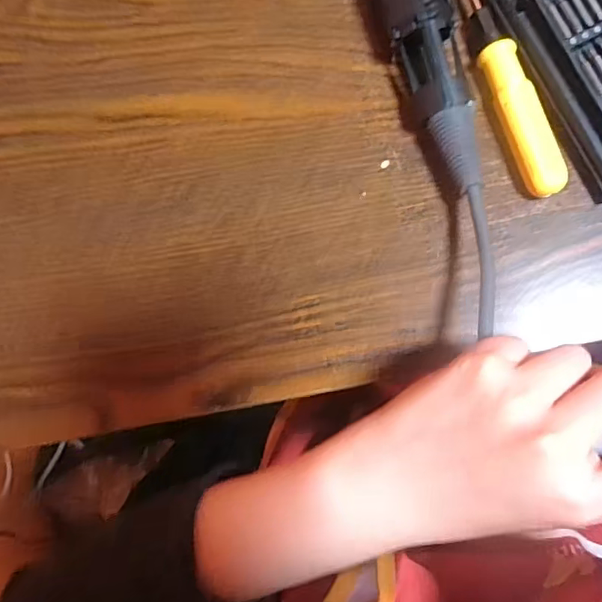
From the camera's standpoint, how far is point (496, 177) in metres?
0.269

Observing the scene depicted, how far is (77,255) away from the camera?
0.990 ft

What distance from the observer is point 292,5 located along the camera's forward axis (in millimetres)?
299

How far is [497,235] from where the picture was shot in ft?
0.871

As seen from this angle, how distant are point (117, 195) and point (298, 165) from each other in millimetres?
98

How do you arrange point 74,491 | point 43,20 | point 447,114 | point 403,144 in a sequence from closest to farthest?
point 447,114
point 403,144
point 43,20
point 74,491

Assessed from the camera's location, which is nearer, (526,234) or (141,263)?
(526,234)

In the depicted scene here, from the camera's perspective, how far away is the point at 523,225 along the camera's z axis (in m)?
0.264

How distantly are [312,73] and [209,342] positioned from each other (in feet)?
0.511

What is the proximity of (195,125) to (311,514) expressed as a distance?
0.209 meters

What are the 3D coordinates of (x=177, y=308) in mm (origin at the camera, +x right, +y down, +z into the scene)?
(-63, 4, 287)

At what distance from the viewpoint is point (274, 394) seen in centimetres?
27.6

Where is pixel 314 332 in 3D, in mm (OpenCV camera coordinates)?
(8, 16, 276)

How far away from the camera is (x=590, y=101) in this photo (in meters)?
0.253

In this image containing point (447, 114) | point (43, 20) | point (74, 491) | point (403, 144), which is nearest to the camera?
point (447, 114)

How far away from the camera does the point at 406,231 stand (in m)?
0.275

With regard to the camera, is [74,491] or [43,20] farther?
[74,491]

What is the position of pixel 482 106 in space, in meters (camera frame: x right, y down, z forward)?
(0.098, -0.105, 0.274)

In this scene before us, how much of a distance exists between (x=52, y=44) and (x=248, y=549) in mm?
284

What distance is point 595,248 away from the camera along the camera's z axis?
25.6cm

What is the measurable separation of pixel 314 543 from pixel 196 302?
0.438ft

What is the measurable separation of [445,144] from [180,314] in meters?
0.160
